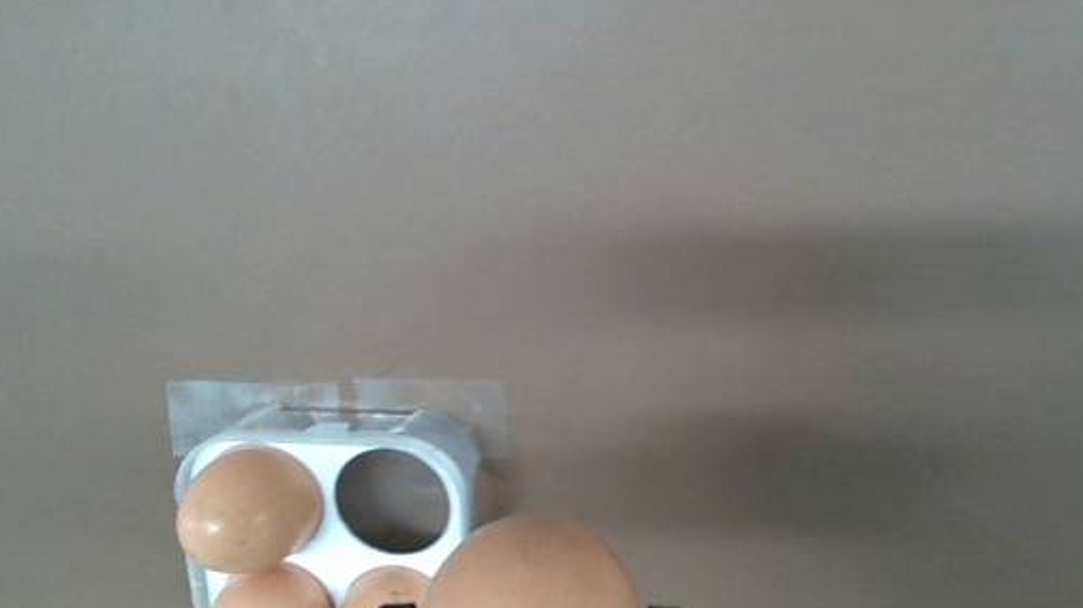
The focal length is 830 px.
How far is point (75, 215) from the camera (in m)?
0.300
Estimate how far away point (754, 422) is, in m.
0.305
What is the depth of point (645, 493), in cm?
31.5
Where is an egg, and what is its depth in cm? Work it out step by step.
Pixel: (253, 504)
Edge pixels: (186, 553), (305, 469)
Size in the image = sqrt((305 - 186)^2 + (553 - 469)^2) = 146 px
Real size ≈ 4.5 cm
Distance from the camera = focal length * real size / size in the image = 830 * 4.5 / 146 = 25.6 cm
